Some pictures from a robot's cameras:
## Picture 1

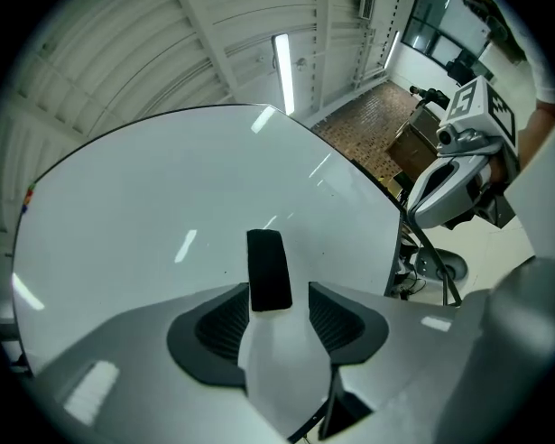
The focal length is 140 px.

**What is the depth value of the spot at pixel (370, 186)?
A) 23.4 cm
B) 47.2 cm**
B) 47.2 cm

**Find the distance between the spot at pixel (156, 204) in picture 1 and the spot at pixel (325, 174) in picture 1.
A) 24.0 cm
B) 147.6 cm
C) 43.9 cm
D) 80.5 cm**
C) 43.9 cm

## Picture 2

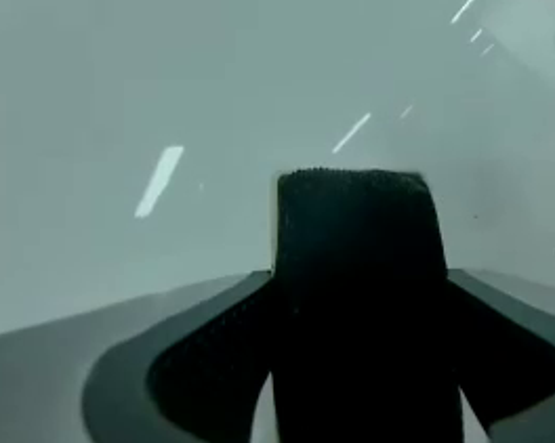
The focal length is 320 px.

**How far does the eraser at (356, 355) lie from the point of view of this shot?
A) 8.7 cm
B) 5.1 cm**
A) 8.7 cm

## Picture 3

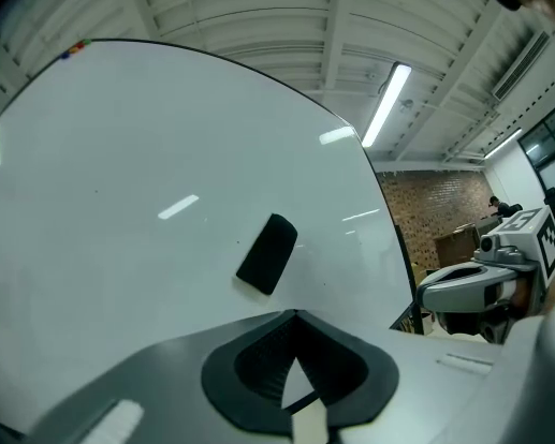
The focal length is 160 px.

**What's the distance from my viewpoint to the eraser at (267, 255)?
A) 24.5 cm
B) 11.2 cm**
A) 24.5 cm

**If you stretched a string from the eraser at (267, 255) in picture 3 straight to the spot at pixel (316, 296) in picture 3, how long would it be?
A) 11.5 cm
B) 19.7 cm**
A) 11.5 cm

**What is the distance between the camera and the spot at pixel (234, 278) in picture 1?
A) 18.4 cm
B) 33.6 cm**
A) 18.4 cm

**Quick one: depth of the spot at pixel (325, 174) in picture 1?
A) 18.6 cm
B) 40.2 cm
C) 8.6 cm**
B) 40.2 cm

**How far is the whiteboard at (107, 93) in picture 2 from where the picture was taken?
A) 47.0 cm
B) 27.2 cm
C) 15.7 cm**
C) 15.7 cm

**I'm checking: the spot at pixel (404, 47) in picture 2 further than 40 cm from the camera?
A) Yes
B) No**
B) No

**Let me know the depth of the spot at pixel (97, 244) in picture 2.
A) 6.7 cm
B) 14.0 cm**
B) 14.0 cm

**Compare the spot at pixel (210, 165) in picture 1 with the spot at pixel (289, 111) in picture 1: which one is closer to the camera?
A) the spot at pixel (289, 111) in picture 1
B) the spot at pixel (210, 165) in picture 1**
B) the spot at pixel (210, 165) in picture 1

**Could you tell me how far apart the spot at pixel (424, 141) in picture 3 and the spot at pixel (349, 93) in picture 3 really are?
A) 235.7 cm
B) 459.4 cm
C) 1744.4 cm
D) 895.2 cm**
A) 235.7 cm

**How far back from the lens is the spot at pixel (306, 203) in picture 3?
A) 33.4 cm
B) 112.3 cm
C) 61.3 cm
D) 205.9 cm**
A) 33.4 cm

